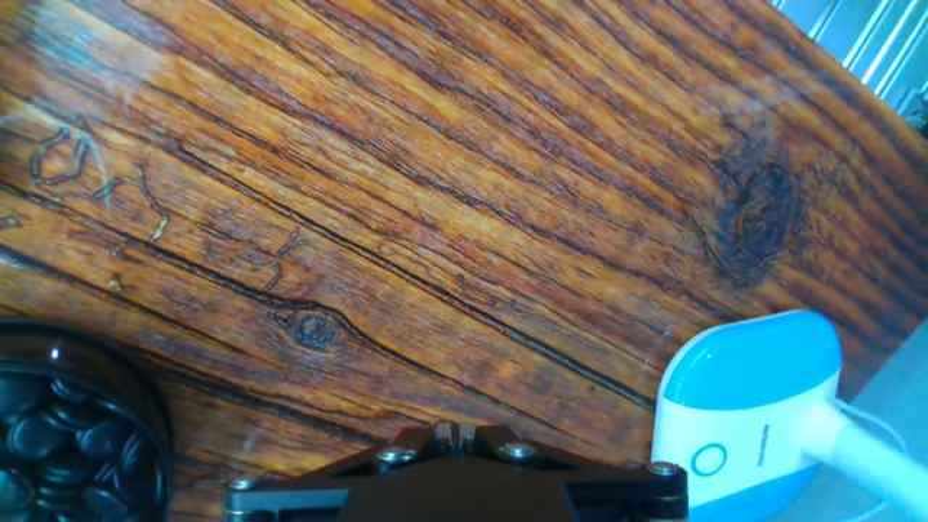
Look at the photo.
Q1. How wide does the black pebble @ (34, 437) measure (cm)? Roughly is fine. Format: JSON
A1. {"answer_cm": 2}

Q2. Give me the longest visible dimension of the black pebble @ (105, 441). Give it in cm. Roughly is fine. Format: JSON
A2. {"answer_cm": 2}

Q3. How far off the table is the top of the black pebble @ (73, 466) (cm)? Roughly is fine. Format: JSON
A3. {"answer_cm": 5}

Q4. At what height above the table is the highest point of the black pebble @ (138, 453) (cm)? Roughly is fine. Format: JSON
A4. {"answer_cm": 5}

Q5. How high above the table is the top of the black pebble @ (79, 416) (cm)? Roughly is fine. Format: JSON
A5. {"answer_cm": 4}

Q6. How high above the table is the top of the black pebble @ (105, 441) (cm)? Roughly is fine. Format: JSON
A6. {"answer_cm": 5}

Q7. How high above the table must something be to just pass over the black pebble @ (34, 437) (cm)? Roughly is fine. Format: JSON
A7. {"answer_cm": 4}

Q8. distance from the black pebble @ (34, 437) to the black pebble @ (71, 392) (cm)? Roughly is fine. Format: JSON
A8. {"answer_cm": 3}

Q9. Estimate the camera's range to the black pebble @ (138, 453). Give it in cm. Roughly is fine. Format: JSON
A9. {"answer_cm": 28}

